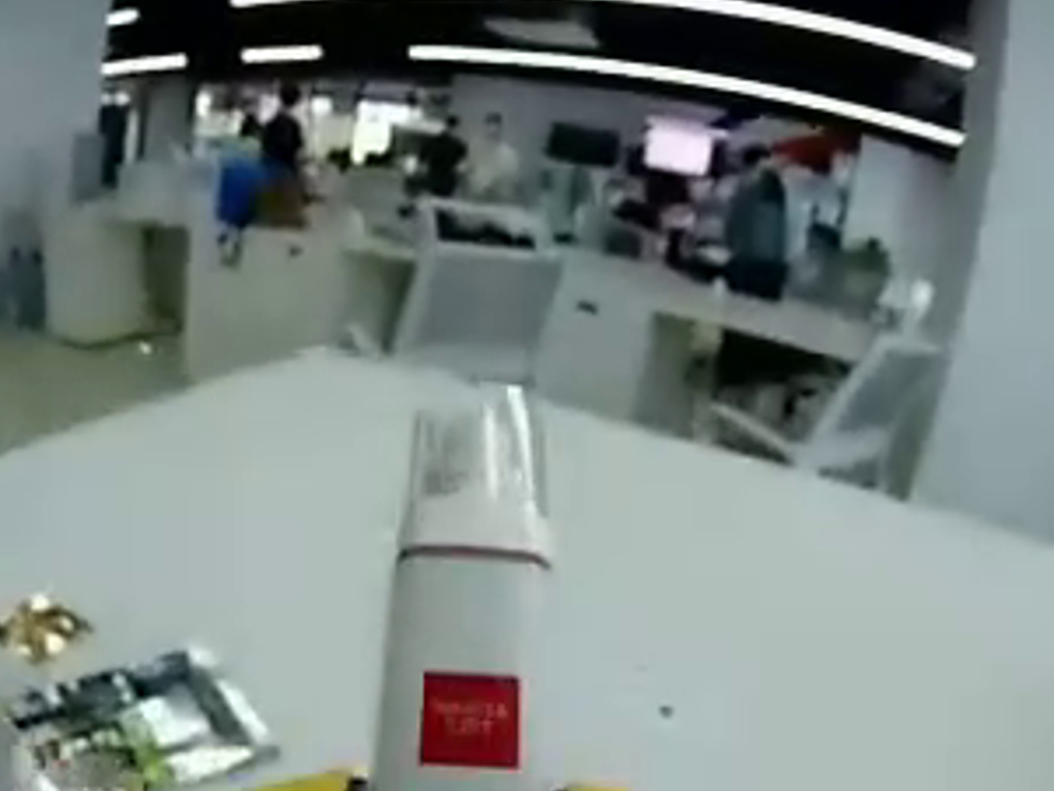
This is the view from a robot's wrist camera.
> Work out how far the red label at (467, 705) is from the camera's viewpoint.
106 millimeters.
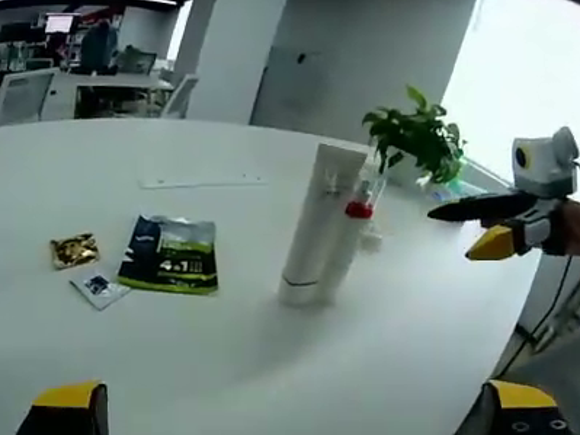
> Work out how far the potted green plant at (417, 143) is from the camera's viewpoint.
953 millimeters.
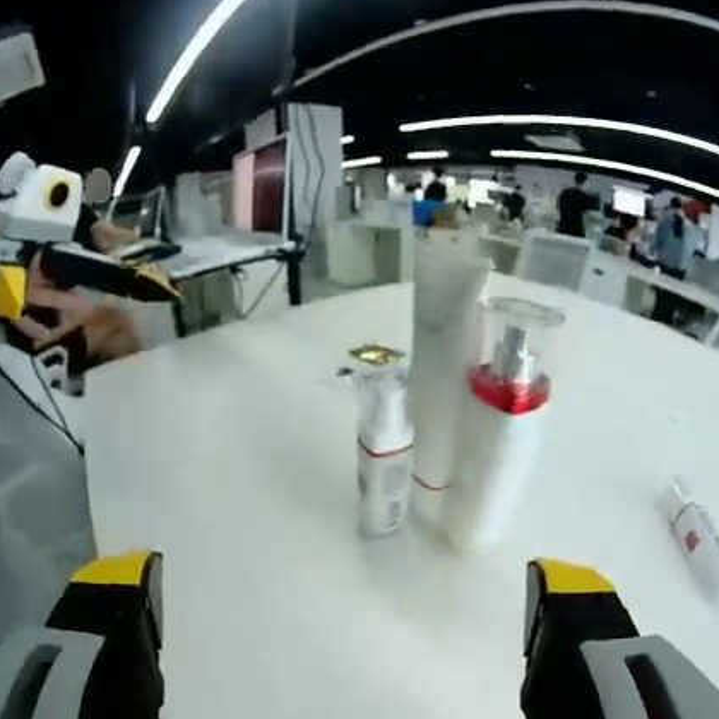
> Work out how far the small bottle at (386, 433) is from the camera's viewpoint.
192 millimeters.
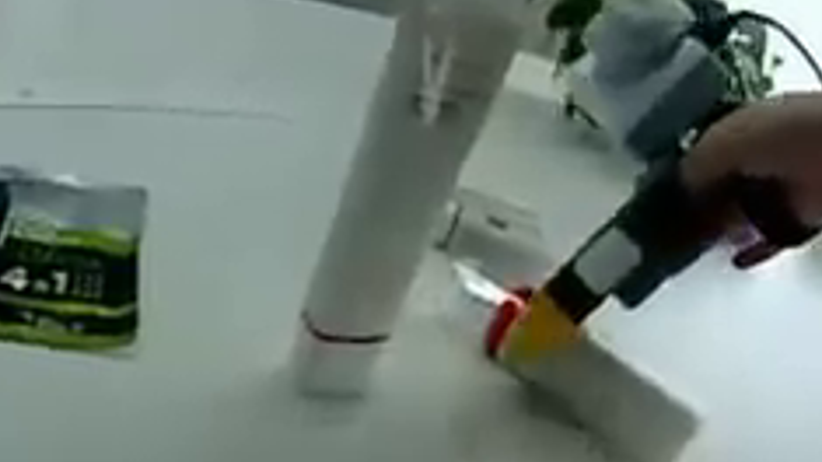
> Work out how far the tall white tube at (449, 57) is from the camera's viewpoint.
263 millimeters.
